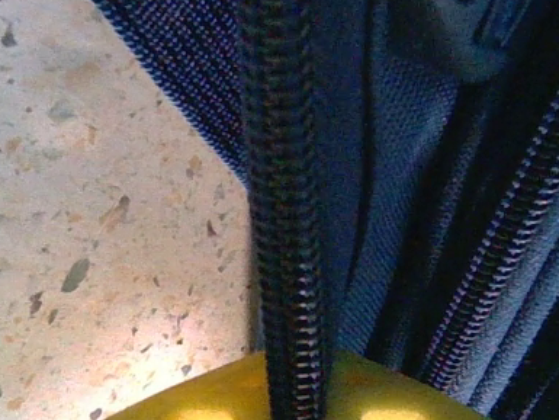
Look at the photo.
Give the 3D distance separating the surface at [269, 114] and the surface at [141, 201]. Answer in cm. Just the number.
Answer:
3.5
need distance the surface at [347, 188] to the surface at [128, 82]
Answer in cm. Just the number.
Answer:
3.5
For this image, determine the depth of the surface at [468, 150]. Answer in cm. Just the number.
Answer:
9.6
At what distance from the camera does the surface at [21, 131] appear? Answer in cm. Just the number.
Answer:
7.2
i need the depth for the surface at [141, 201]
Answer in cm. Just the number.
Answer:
9.0
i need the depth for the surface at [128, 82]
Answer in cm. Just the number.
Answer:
8.0
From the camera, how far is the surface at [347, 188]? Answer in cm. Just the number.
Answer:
8.3
